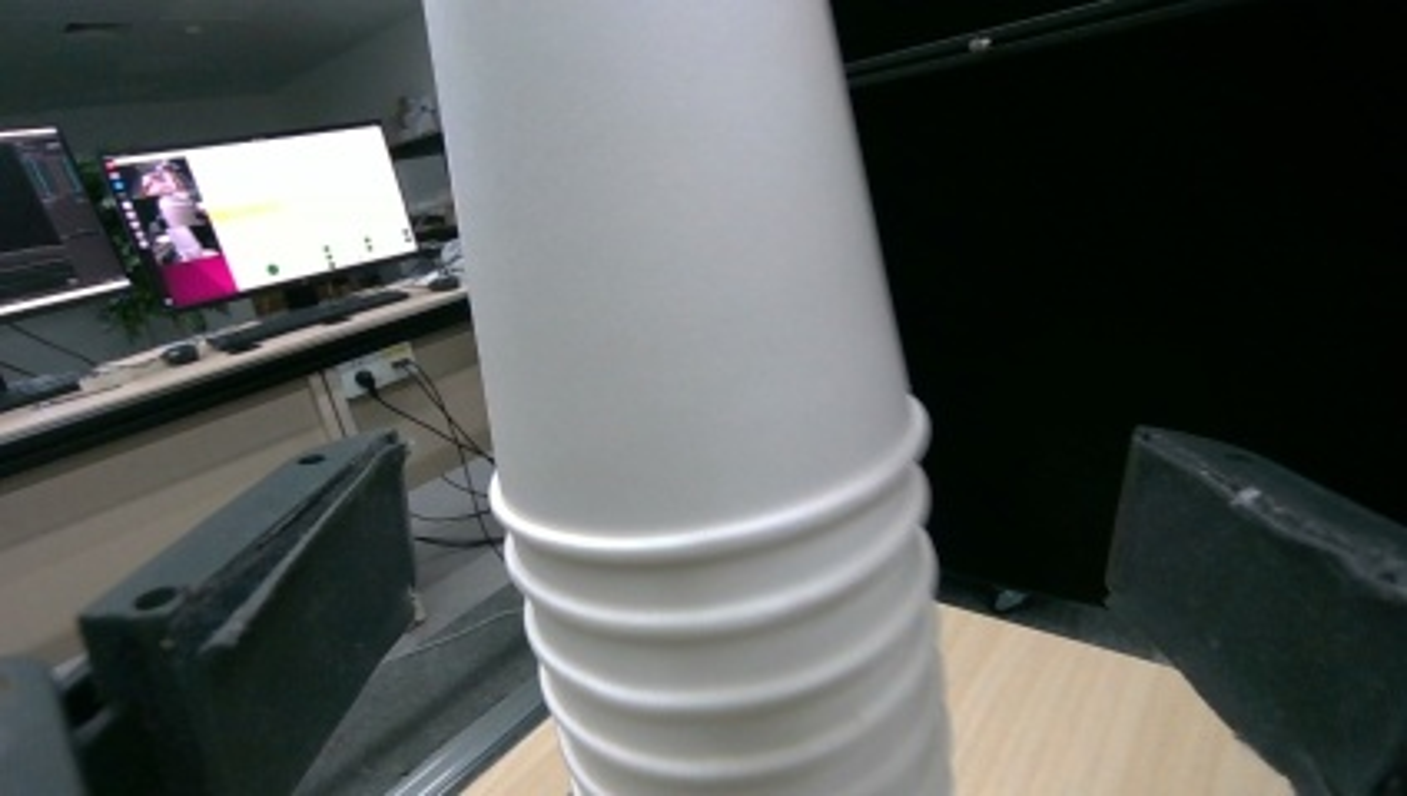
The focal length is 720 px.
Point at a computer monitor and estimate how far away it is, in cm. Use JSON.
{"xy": [270, 210], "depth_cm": 160.2}
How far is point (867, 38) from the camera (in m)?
1.022
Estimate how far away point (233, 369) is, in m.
0.948
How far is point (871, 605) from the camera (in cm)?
12.3
